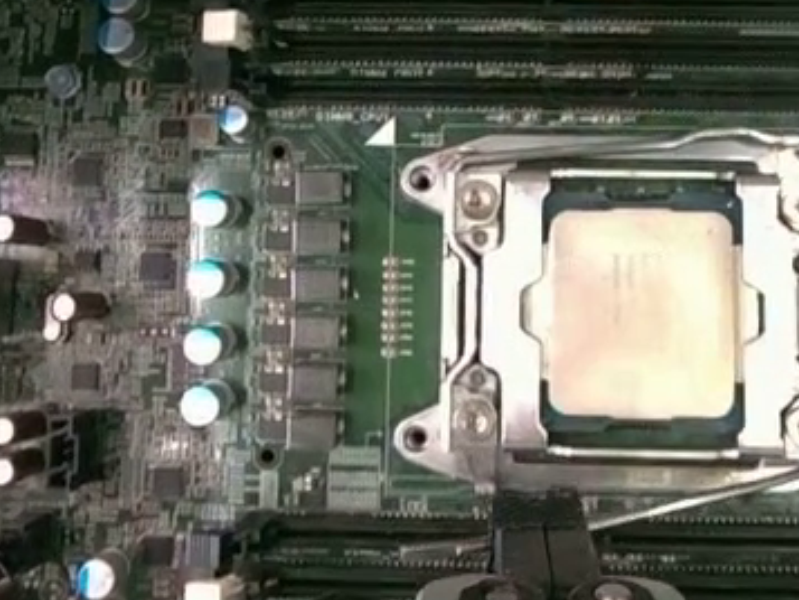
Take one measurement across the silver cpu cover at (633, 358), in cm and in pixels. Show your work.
True span ≈ 7.5 cm
Edge pixels: (630, 137), (636, 488)
Apparent span = √((636 − 630)² + (488 − 137)²) = 351 px
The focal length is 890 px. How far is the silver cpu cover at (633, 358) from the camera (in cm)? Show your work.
Distance from the camera = focal length × true span / apparent span = 890 × 7.5 / 351 = 19.0 cm
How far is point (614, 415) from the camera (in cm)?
18.2
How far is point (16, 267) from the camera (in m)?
0.194
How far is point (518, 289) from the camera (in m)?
0.186
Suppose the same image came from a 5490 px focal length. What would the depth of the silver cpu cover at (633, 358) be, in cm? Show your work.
Distance from the camera = focal length × true span / apparent span = 5490 × 7.5 / 351 = 117.3 cm
